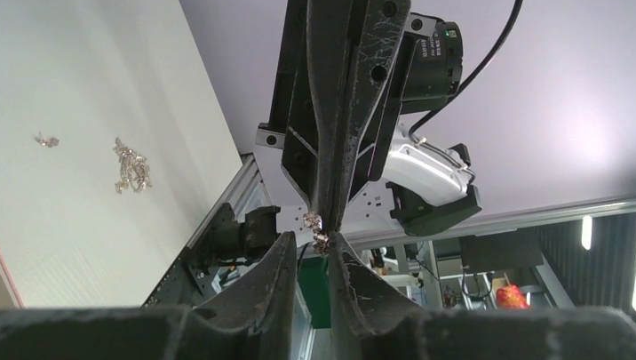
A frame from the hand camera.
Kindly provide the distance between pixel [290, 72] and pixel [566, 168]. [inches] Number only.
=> 34.1
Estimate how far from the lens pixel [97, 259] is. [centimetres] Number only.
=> 44.3
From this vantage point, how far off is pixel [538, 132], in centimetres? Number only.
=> 82.9
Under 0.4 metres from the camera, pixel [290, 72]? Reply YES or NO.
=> YES.
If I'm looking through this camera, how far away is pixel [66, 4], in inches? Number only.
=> 18.7
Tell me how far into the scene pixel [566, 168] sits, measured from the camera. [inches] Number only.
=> 33.8
